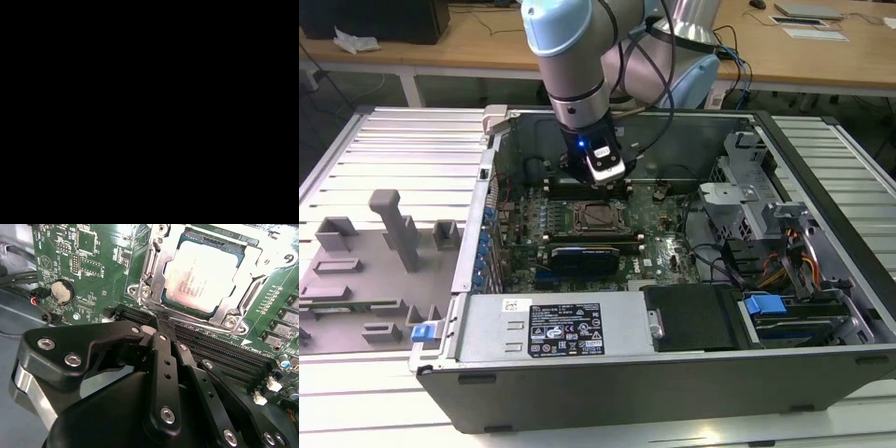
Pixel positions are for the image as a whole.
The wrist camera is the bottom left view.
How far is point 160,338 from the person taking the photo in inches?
4.58

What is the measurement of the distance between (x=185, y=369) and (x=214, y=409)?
1.23 inches

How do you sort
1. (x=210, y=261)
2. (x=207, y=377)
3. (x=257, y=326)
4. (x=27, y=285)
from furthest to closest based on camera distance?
(x=27, y=285), (x=257, y=326), (x=210, y=261), (x=207, y=377)

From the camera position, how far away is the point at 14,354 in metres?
0.157

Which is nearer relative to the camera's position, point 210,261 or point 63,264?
point 210,261

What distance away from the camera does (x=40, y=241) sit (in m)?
0.156

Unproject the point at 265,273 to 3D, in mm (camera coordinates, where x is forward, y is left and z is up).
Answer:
(119, -76, 40)

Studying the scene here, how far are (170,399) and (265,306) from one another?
109mm

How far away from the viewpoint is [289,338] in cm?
14.0

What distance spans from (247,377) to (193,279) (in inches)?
4.01

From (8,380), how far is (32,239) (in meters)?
0.129

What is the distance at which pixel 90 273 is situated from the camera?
0.521 ft

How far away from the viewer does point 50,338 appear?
0.073 meters

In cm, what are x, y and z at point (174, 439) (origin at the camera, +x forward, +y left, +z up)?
(6.1, -0.8, -3.5)

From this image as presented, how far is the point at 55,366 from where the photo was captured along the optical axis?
64 mm

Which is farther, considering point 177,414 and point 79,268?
point 79,268

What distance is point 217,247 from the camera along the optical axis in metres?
0.117
